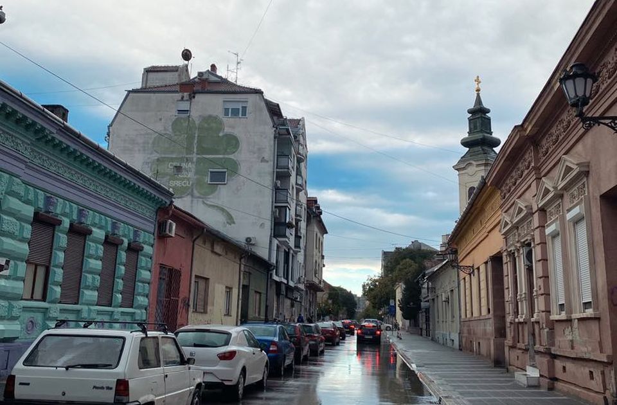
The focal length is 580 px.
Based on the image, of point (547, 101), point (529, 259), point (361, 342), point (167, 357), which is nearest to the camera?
point (167, 357)

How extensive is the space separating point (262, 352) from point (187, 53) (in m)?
30.6

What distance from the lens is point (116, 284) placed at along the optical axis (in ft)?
53.1

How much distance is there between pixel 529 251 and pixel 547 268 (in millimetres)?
1812

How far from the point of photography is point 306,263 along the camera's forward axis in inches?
2505

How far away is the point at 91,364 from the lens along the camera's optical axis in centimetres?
697

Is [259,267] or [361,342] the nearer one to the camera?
[259,267]

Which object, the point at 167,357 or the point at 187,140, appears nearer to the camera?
the point at 167,357

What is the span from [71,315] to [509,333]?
12883mm

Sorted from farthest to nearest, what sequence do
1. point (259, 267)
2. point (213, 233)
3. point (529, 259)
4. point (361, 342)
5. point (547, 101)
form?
1. point (361, 342)
2. point (259, 267)
3. point (213, 233)
4. point (529, 259)
5. point (547, 101)

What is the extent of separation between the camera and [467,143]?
42844mm

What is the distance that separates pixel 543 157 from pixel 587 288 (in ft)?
12.9

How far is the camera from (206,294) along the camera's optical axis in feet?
80.2

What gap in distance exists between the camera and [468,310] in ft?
93.8

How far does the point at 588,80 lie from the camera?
28.0ft

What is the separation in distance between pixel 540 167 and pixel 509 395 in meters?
5.67

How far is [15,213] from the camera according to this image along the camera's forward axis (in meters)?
11.4

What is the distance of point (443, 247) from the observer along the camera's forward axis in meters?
49.5

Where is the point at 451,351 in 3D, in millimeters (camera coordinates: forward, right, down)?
(29578, 7286, 7613)

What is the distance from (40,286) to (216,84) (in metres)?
29.0

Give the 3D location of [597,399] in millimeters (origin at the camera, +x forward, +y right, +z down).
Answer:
(10797, 5373, 3664)

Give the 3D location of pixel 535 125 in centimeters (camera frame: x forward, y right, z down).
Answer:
(1419, 555, -188)
